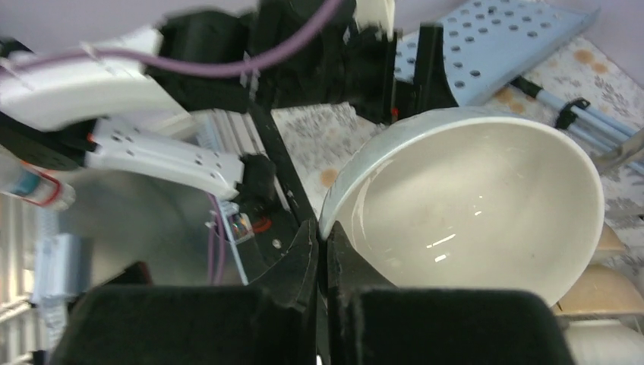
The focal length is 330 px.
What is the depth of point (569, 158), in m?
0.124
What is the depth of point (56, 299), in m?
0.611
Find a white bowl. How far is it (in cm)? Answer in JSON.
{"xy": [463, 199], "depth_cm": 17.1}
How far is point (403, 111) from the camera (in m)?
0.326
